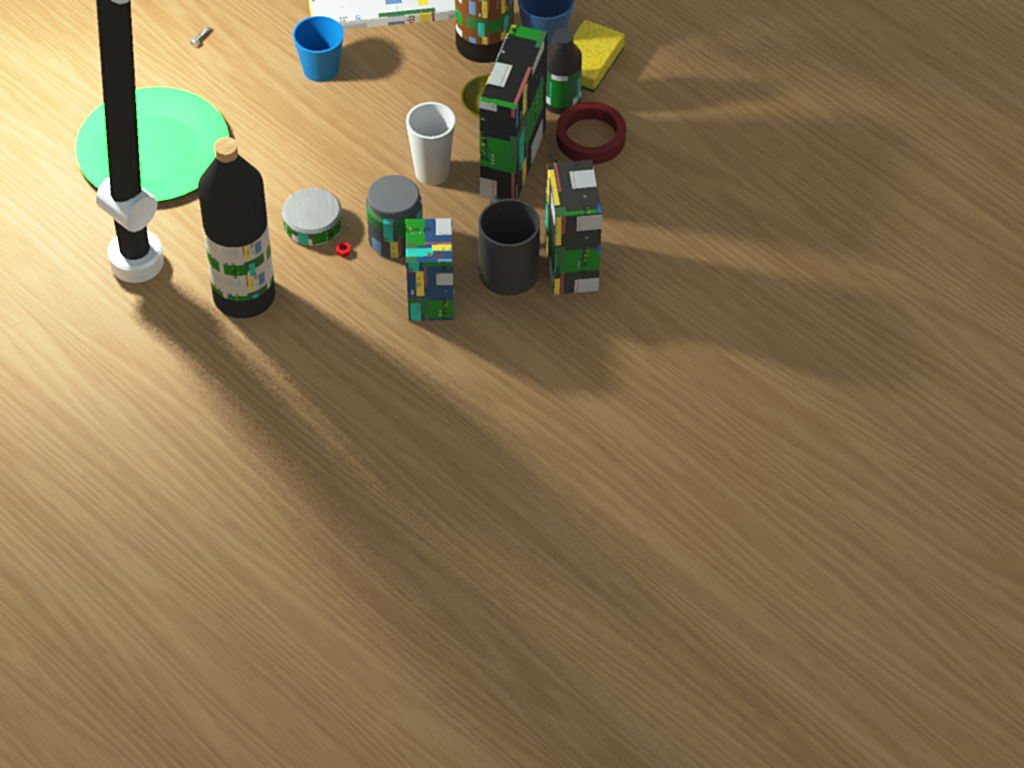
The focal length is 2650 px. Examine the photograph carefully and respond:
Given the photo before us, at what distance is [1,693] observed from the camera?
3.338m

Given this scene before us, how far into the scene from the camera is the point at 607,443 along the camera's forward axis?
11.716 feet

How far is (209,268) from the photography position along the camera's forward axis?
143.69 inches

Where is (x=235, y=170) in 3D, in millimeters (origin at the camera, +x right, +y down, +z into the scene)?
(-363, -281, 3489)

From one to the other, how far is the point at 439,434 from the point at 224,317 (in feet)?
1.189

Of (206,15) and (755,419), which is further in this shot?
(206,15)

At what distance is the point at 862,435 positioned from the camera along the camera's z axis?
3580mm

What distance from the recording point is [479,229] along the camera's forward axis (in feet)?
11.990

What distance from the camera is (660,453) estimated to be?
3.562m

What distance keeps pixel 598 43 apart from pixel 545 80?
0.620ft

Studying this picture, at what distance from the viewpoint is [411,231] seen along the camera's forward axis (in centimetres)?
362.4

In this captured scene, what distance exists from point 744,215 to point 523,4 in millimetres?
483

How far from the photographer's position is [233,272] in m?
3.614

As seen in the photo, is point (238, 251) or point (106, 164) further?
point (106, 164)

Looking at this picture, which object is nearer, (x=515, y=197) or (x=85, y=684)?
(x=85, y=684)

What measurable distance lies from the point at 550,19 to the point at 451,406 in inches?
26.17

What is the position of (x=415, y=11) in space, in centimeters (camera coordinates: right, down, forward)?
(-14.6, -56.5, 402.7)
